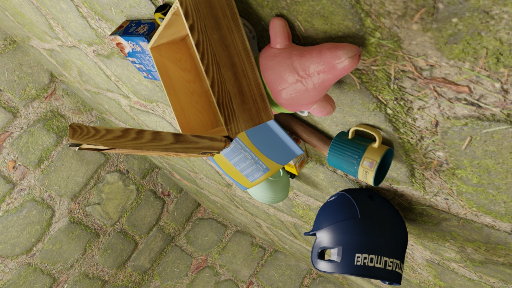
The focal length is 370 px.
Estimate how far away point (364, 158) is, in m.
0.688
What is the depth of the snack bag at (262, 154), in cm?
88.6
